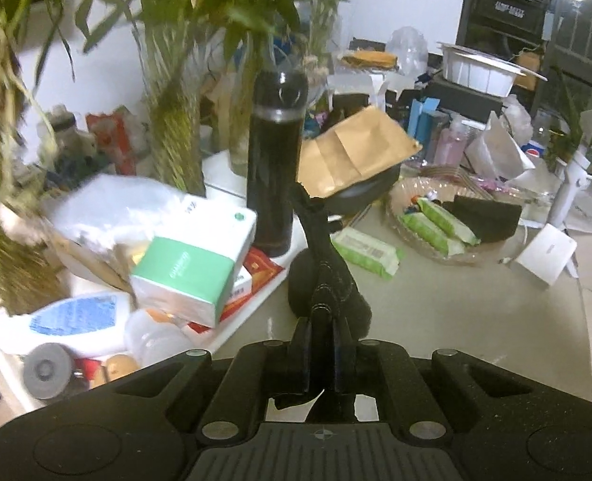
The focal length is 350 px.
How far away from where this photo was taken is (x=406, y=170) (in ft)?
2.383

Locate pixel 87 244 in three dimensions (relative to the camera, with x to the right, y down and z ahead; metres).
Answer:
(-0.242, 0.004, 0.355)

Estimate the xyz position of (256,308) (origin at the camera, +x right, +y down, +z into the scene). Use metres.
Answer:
(-0.044, 0.075, 0.385)

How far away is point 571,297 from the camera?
0.448 metres

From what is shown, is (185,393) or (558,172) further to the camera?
(558,172)

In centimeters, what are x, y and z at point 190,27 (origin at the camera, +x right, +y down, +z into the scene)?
(-12.9, -25.2, 34.7)

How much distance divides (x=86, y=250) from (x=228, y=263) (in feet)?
0.561

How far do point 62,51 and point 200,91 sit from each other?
1.901 feet

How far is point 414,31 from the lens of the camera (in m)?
0.918

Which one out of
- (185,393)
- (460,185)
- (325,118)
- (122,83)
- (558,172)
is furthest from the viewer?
(558,172)

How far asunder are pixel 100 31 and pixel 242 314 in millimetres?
438

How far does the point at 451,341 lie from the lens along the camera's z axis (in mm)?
380

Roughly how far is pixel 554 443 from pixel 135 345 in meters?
0.308

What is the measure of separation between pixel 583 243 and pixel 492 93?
768mm

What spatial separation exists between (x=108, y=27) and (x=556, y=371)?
77.0 cm

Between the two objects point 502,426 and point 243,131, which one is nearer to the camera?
point 502,426

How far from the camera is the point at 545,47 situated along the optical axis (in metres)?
0.944

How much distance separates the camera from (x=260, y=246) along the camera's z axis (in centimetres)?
46.6

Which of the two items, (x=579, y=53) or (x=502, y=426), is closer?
(x=502, y=426)

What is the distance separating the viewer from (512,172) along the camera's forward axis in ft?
2.190

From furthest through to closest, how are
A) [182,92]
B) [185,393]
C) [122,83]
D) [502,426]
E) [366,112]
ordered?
[122,83] > [366,112] > [182,92] > [185,393] > [502,426]

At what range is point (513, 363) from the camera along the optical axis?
0.352 metres

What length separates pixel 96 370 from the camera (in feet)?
0.928
